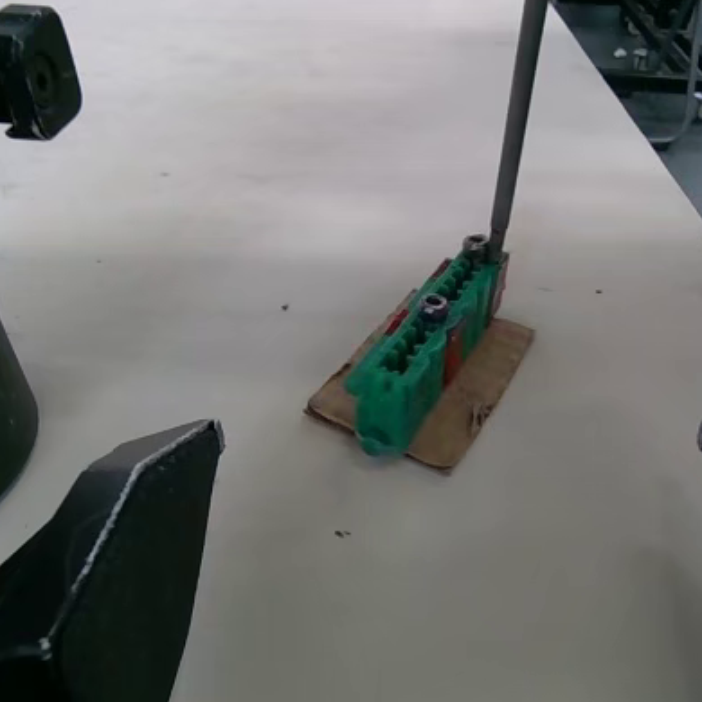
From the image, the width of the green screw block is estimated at 1.4cm.
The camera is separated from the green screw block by 11.5cm.
